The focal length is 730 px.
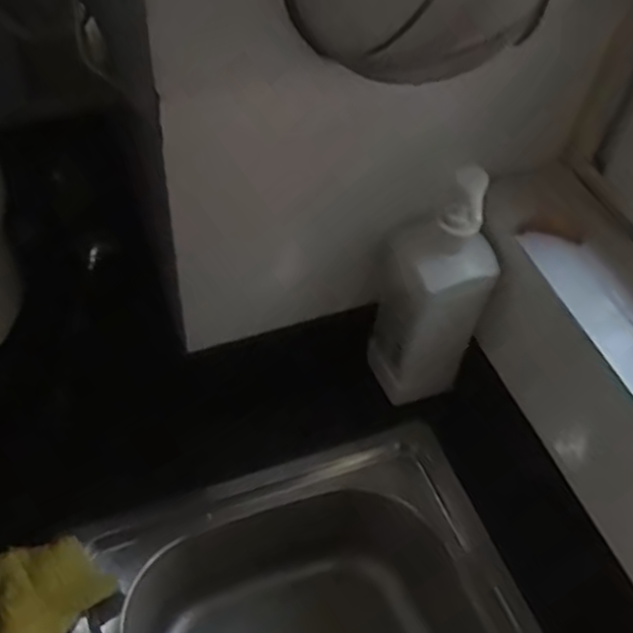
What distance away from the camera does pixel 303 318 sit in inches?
31.21

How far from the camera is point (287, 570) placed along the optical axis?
0.870 metres

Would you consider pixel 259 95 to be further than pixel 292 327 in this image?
No

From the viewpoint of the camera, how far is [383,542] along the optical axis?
88.8cm

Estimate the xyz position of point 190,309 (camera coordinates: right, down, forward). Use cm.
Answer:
(-12.4, -0.7, 71.0)

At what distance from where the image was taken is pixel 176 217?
62.2 centimetres

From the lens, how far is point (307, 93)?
0.578 m

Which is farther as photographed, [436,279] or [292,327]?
[292,327]

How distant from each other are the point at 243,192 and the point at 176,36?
0.566 feet

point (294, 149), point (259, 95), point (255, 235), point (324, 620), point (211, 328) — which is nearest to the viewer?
point (259, 95)

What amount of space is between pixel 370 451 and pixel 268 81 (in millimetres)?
407

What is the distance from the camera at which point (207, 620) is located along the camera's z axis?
0.837m

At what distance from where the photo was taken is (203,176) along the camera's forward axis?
0.597m

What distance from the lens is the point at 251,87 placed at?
547 millimetres

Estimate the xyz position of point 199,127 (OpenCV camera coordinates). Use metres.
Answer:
(-0.089, -0.142, 0.558)

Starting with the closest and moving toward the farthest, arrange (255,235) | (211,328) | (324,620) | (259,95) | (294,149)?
(259,95)
(294,149)
(255,235)
(211,328)
(324,620)

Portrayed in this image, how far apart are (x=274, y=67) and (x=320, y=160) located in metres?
0.113

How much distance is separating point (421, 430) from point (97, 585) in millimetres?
369

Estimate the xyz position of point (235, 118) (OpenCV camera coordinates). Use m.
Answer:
(-0.063, -0.149, 0.565)

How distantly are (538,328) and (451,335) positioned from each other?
5.04 inches

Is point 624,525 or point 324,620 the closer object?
point 624,525

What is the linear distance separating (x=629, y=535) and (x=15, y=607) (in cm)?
54.5

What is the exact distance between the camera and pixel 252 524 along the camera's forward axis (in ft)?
2.493
